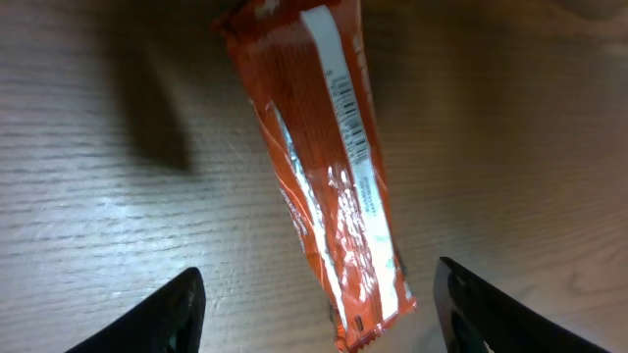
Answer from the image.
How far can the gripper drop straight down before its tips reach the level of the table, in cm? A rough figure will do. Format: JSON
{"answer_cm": 5}
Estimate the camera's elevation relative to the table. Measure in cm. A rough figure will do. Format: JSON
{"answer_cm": 12}
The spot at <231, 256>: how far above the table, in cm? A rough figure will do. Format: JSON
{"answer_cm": 0}
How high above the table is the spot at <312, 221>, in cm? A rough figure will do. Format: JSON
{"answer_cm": 2}
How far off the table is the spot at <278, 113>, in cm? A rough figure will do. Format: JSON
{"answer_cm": 2}
